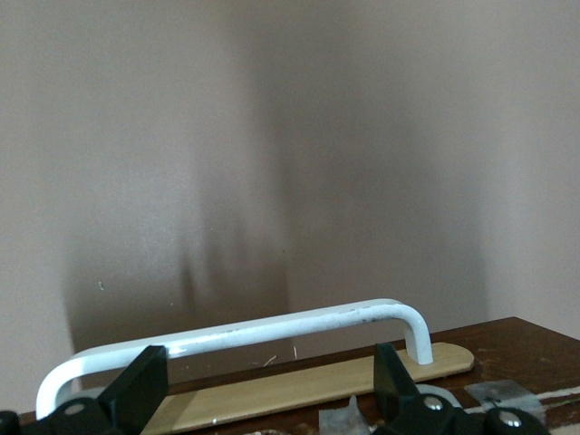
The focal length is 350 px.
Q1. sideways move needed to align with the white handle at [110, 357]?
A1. Probably 0.065 m to the left.

